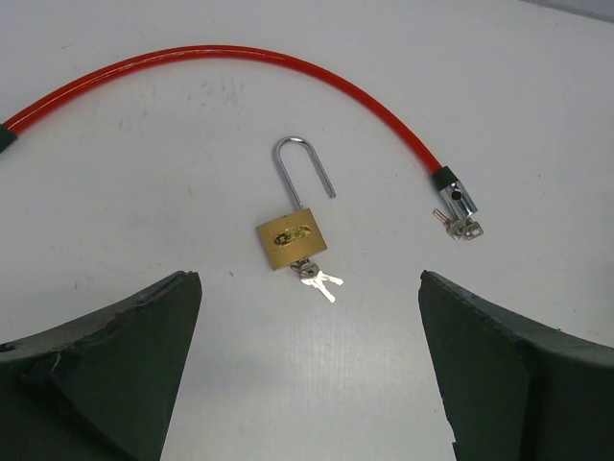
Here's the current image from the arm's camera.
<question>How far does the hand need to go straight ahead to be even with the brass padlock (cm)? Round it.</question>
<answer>14 centimeters</answer>
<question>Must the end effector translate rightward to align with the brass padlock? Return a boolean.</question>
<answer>false</answer>
